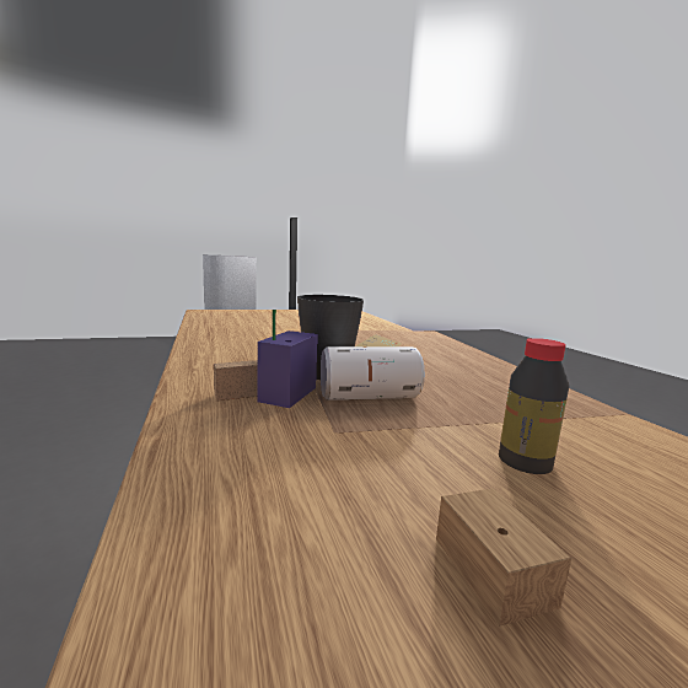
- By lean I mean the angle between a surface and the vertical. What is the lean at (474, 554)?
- ~0 degrees.
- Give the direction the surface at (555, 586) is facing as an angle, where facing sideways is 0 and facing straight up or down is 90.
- ~0 degrees.
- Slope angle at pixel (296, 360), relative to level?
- ~90 degrees.
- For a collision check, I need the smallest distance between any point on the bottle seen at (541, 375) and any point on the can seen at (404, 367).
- ~117 mm.
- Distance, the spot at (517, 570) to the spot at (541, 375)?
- ~173 mm.
